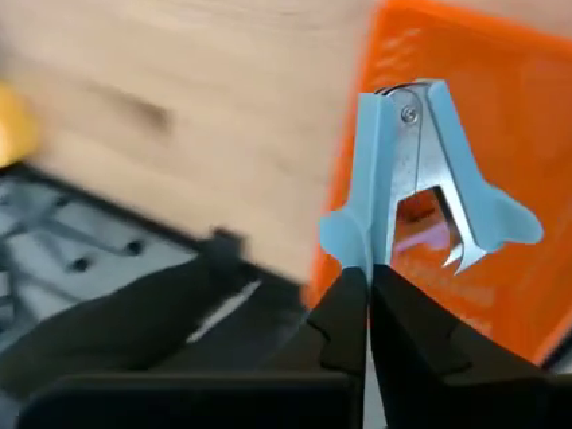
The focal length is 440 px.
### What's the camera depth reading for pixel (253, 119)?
About 25.5cm

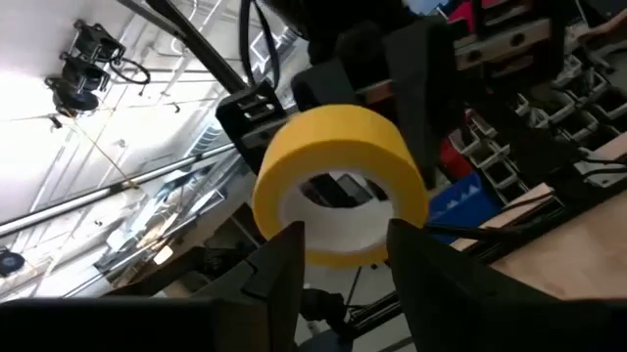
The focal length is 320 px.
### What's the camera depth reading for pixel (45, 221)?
About 235.9cm

